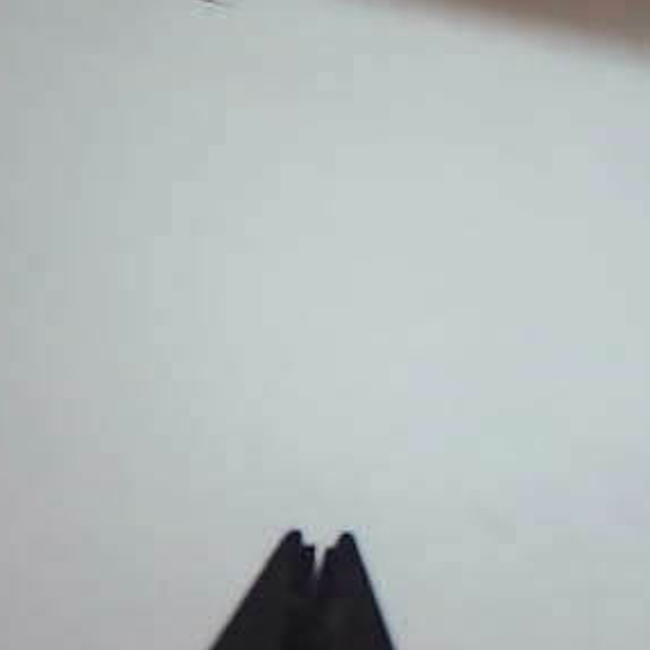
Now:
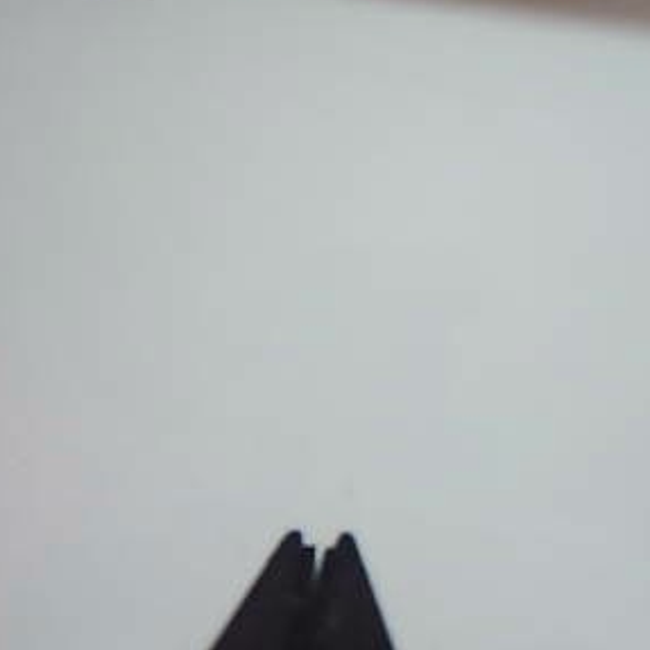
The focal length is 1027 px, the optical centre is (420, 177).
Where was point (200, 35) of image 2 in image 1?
[270, 70]
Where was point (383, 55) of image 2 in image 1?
[439, 102]
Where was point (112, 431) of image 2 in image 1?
[225, 562]
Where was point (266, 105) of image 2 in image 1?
[333, 172]
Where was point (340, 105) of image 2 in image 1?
[400, 173]
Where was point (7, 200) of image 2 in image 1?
[119, 295]
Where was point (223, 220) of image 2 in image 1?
[300, 324]
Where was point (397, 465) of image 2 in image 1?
[442, 604]
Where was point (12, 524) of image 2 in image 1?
out of view
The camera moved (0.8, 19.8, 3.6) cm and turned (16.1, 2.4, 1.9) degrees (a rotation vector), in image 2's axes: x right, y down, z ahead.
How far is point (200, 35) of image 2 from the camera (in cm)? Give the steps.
Same point in image 1: (270, 70)
Lens distortion: small
Without the rotation = (270, 70) rotated by (-16.1, -2.4, -1.9) degrees = (225, 367)
Disparity in y = 367 - 35 = 332 px
Pixels from centre = 367 - 177 = 190 px
Depth = (focal length * move down - pixels from centre * move ahead) / disparity = (1027 * 19.8 - 190 * 3.6) / 332 = (20334.6 - 684) / 332 = 19650.6 / 332 = 59.2 cm
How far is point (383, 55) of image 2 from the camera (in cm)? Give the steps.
Same point in image 1: (439, 102)
Lens distortion: small
Without the rotation = (439, 102) rotated by (-16.1, -2.4, -1.9) degrees = (398, 394)
Disparity in y = 394 - 55 = 339 px
Pixels from centre = 394 - 177 = 217 px
Depth = (focal length * move down - pixels from centre * move ahead) / disparity = (1027 * 19.8 - 217 * 3.6) / 339 = (20334.6 - 781.2) / 339 = 19553.4 / 339 = 57.7 cm
